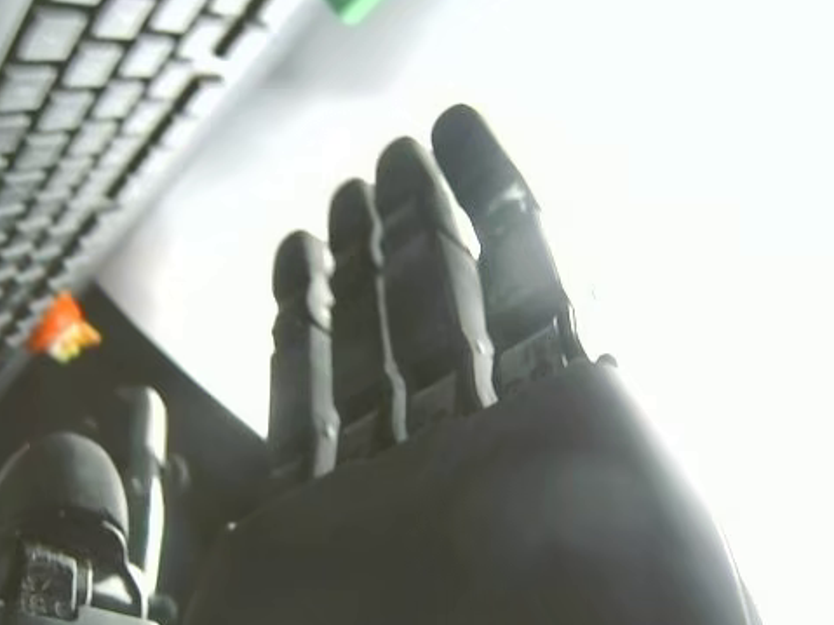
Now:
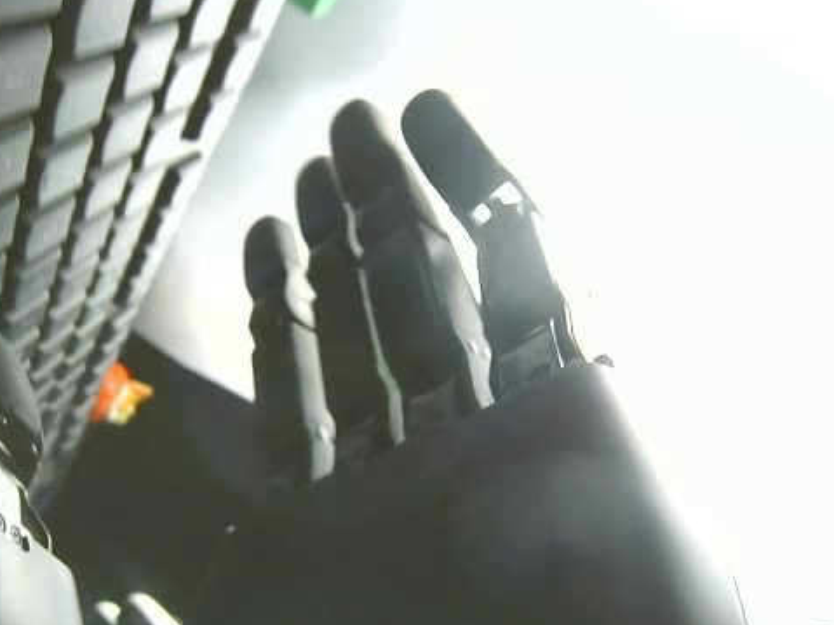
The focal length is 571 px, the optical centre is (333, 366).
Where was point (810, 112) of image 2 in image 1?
[729, 224]
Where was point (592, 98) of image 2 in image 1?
[557, 167]
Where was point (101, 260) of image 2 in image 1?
[112, 132]
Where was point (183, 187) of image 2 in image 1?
[198, 100]
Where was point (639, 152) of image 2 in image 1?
[586, 224]
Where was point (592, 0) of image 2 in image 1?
[573, 85]
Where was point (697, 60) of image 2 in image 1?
[647, 156]
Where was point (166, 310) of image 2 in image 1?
[133, 263]
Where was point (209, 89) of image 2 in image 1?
[246, 16]
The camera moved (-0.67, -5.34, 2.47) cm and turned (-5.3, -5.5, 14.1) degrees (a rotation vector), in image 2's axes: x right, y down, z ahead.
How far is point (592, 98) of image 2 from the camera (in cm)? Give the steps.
Same point in image 1: (557, 167)
Lens distortion: small
Corrected for the turn = (557, 167) rotated by (5.3, 5.5, -14.1) degrees = (566, 36)
Disparity in y = 36 − 98 = -62 px
Pixels from centre = 36 − 366 = -330 px
Depth = (focal length × move down − pixels from centre × move ahead) ÷ disparity = (571 × (-5.34) − (-330) × 2.47) ÷ (-62) = (-3049.14 − (-815.1)) ÷ (-62) = -2234.04 ÷ (-62) = 36.0 cm
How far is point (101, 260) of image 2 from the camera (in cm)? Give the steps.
Same point in image 1: (112, 132)
Lens distortion: small
Corrected for the turn = (112, 132) rotated by (5.3, 5.5, -14.1) degrees = (109, 134)
Disparity in y = 134 − 260 = -126 px
Pixels from centre = 134 − 366 = -232 px
Depth = (focal length × move down − pixels from centre × move ahead) ÷ disparity = (571 × (-5.34) − (-232) × 2.47) ÷ (-126) = (-3049.14 − (-573.04)) ÷ (-126) = -2476.1 ÷ (-126) = 19.7 cm
